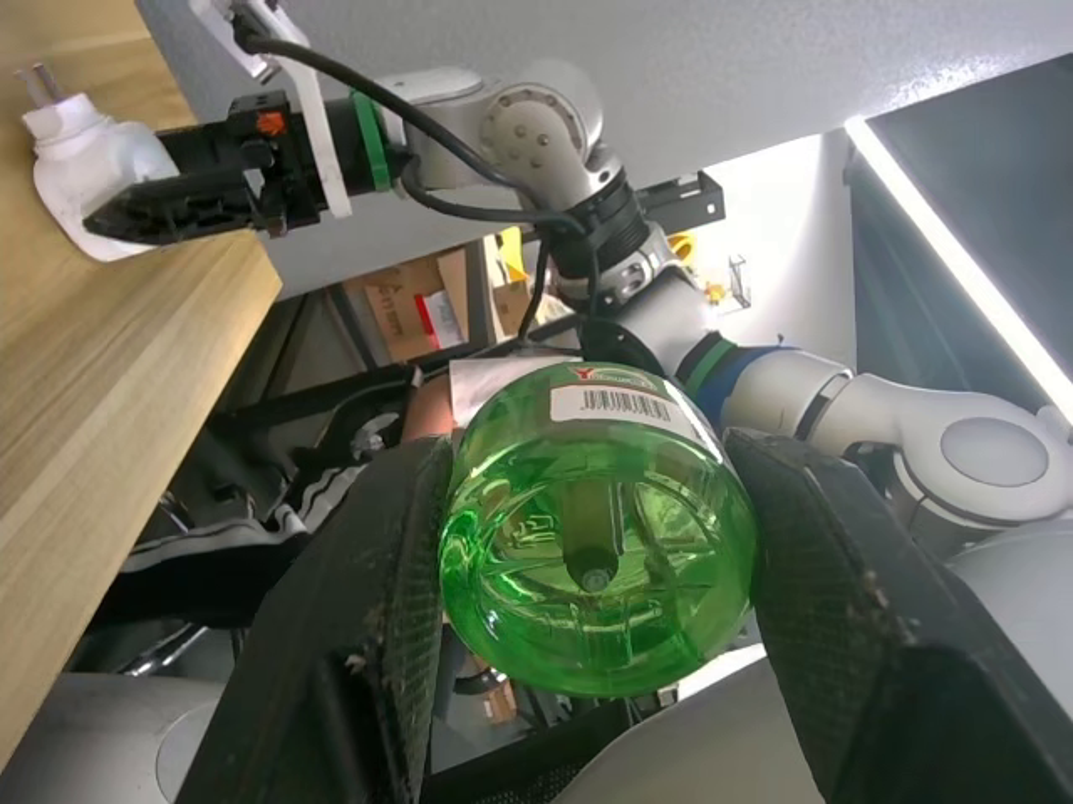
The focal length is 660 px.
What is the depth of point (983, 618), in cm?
6.0
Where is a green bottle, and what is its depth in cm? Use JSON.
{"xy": [597, 548], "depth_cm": 8.4}
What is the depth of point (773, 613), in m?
0.082
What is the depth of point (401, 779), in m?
0.064
